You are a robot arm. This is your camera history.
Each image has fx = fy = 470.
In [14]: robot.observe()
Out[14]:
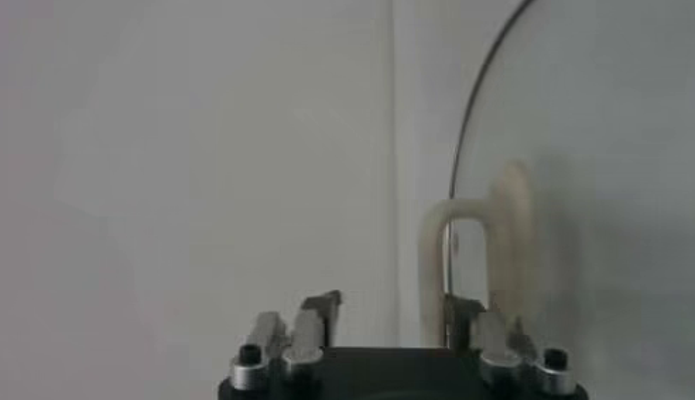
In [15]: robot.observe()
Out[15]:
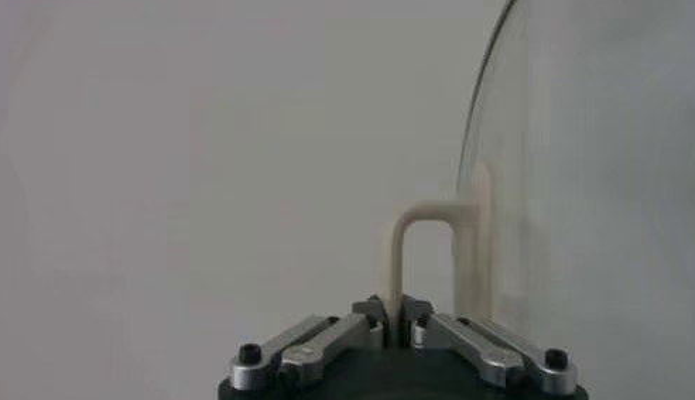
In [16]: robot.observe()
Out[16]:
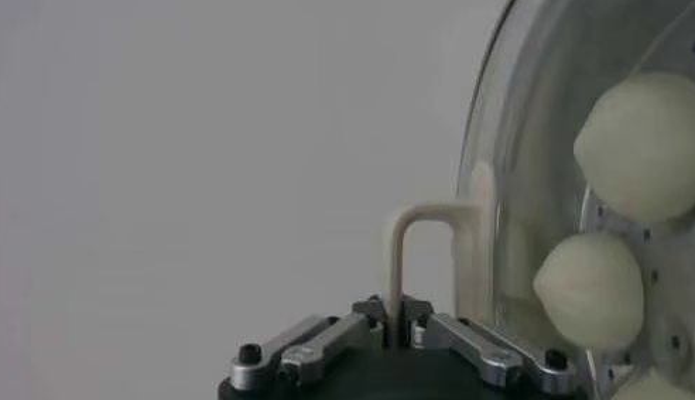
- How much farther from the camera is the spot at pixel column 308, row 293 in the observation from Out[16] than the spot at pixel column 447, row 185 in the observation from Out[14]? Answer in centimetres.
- 14.6 centimetres
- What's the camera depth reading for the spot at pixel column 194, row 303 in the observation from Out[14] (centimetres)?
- about 51.3 centimetres
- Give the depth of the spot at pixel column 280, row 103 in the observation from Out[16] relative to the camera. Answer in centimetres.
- about 49.2 centimetres
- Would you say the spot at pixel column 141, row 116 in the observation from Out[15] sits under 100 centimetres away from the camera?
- yep
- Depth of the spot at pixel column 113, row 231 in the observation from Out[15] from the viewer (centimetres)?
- about 47.8 centimetres
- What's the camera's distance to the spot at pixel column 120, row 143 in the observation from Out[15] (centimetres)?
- about 47.7 centimetres
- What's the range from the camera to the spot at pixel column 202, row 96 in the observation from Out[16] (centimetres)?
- about 49.6 centimetres
